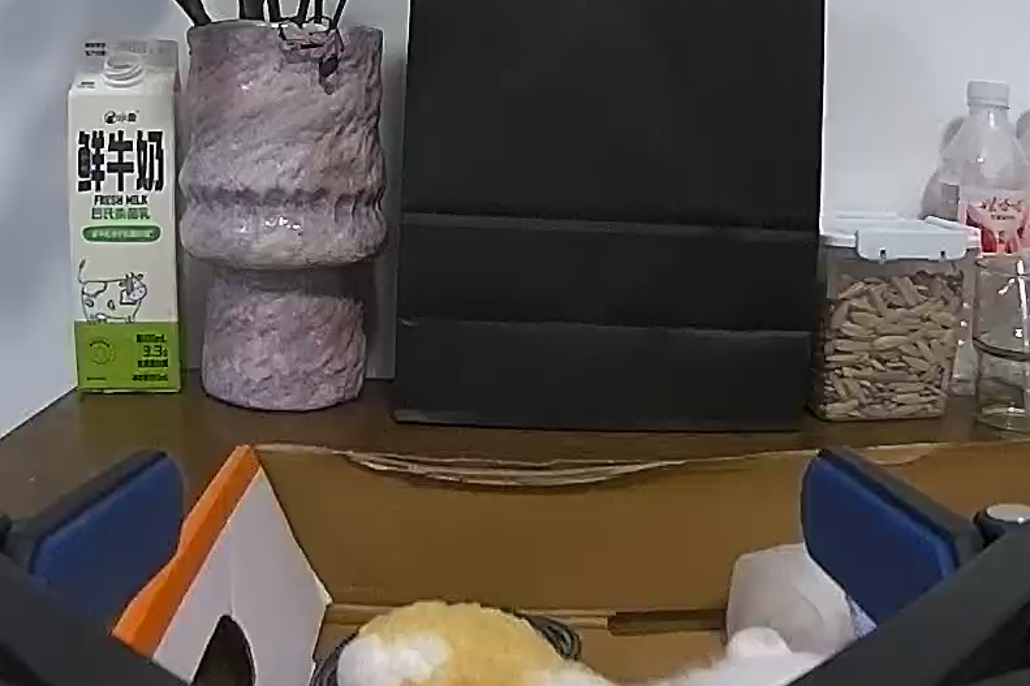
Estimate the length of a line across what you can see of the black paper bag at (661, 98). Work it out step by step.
Real size ~ 25.0 cm
Edge pixels: (407, 89), (821, 104)
Size in pixels = sqrt((821 - 407)**2 + (104 - 89)**2) = 414 px
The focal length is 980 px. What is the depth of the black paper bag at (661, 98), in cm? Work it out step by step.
Depth = focal length * real size / size in pixels = 980 * 25.0 / 414 = 59.2 cm
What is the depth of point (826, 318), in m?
0.589
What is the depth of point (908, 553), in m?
0.107
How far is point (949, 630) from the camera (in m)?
0.073
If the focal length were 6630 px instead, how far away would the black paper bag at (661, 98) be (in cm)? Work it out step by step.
Depth = focal length * real size / size in pixels = 6630 * 25.0 / 414 = 400.4 cm
